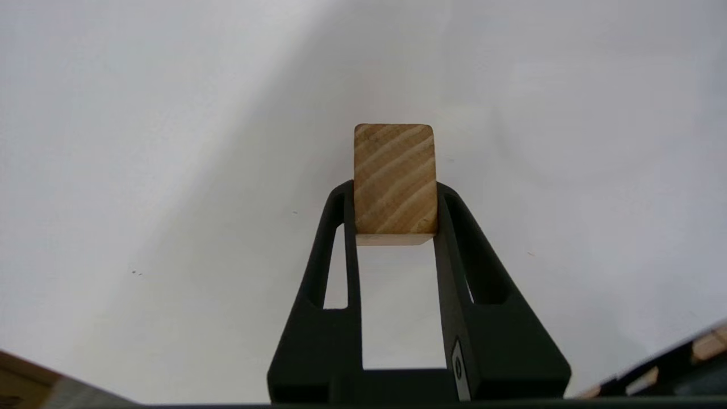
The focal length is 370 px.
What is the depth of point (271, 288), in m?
0.25
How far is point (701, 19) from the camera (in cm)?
16.8
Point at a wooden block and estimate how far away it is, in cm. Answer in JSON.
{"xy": [395, 169], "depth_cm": 11.1}
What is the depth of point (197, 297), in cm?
25.2
